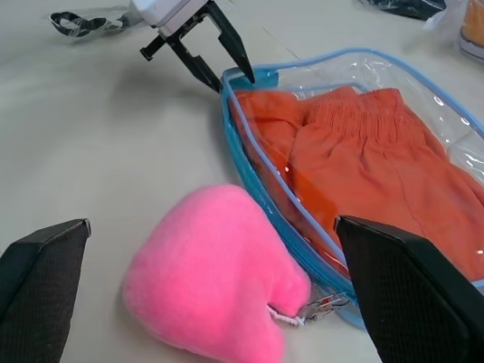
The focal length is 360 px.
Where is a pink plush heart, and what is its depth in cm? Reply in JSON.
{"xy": [205, 276], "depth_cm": 16.2}
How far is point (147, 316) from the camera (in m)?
0.158
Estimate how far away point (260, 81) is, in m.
0.346
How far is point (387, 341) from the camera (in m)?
0.075
